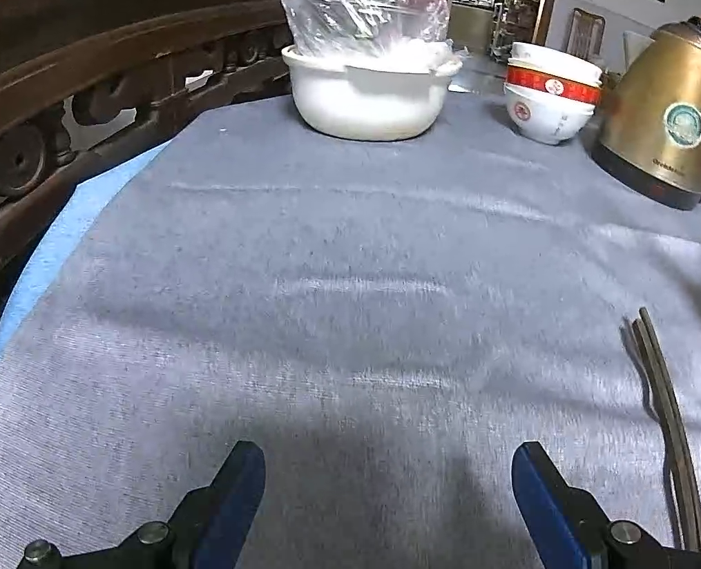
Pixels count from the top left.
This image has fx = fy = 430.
Depth to point <335, 412>, please. In centimetres, please. Leave out the unit.
16.9
What's the camera's distance to the grey-clothed worktop at <359, 293> in centimetres? Leave out the unit.
22.8
From where this photo was taken, how far away is point <135, 479> in centimetres? Leave out the unit.
13.8
I want to know how far point <131, 90> is from the camera. In centimetres, please. Leave out the unit.
35.9
What's the camera depth reading for point <504, 386> in centimetres? Leave out the unit.
18.3
What's the distance from my viewpoint to point <156, 219> in centimetres? Leave out the unit.
27.6
As seen in the photo, which lies farther from the camera: point <513, 45> or point <563, 10>?
point <563, 10>
